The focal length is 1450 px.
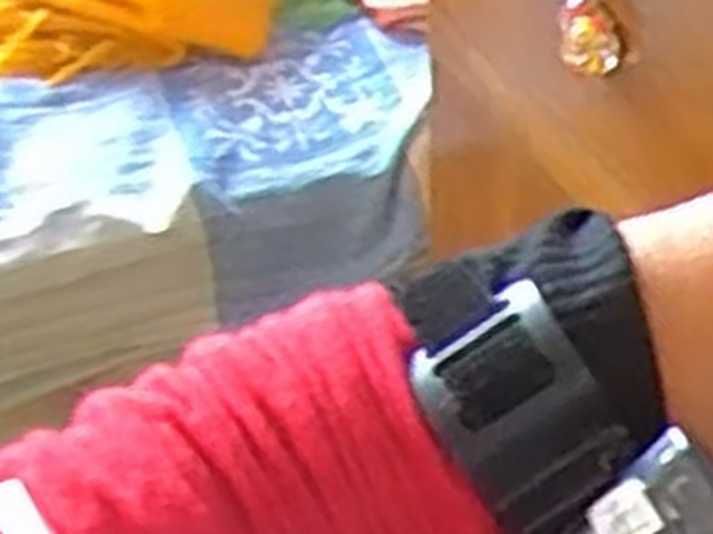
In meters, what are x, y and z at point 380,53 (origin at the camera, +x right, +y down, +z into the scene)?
(0.017, -0.145, 1.001)

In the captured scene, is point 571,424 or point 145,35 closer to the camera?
point 571,424

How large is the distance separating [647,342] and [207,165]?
24.18 inches

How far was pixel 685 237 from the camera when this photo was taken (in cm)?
32.4

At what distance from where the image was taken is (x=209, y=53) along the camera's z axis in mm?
963

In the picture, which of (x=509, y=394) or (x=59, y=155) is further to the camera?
(x=59, y=155)

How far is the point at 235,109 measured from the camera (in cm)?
94.4

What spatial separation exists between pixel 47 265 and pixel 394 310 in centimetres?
52.7

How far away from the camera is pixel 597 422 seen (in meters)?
0.31

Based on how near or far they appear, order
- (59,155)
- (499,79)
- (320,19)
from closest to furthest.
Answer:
(499,79) → (59,155) → (320,19)

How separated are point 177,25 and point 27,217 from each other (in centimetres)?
17.5

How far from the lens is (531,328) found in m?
0.31

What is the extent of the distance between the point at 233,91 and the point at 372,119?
9.3 cm

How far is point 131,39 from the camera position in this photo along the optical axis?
0.95 metres

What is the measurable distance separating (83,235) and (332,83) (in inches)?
8.33

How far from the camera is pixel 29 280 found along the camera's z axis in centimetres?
82.8

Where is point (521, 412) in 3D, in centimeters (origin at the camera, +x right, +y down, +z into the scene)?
(3.6, 3.2, 31.3)

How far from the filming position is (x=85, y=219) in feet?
2.80

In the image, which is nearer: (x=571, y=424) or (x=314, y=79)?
(x=571, y=424)

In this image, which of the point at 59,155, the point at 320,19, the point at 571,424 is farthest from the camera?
the point at 320,19

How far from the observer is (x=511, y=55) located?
0.77 m

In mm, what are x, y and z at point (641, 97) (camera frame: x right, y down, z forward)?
(146, -87, 742)

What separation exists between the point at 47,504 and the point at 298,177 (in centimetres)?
61.7
